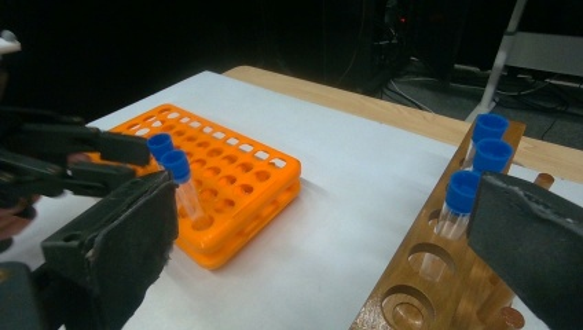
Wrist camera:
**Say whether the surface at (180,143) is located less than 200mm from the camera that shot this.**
No

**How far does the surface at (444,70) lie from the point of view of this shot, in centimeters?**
Its depth is about 154.1cm.

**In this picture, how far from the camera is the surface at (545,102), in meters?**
The camera is 1.542m from the surface at (545,102).

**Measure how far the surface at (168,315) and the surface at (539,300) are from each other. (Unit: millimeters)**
Around 239mm, point to point.

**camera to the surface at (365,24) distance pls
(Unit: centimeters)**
Its depth is about 142.9cm.

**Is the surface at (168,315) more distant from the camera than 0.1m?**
Yes

